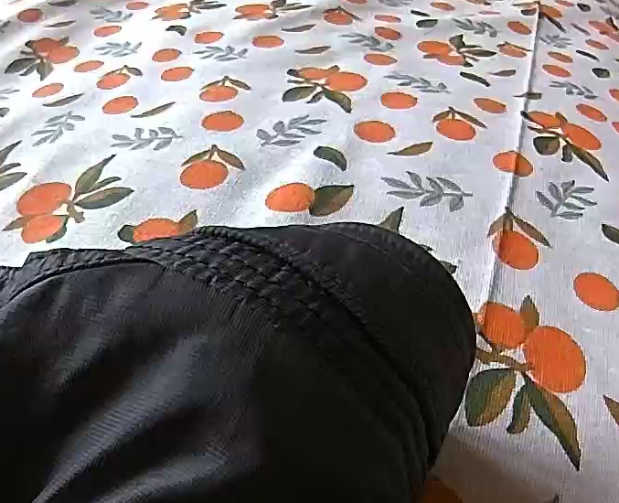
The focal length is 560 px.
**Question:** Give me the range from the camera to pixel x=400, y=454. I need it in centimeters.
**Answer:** 10.8 centimeters

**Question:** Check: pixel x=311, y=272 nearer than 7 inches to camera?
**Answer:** yes

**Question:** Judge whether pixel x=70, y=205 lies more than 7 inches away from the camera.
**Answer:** yes

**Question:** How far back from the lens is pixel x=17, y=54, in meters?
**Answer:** 0.367 meters

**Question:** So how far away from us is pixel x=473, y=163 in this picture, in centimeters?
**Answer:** 26.5 centimeters

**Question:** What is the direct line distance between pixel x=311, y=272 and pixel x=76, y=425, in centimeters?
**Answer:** 5.3 centimeters

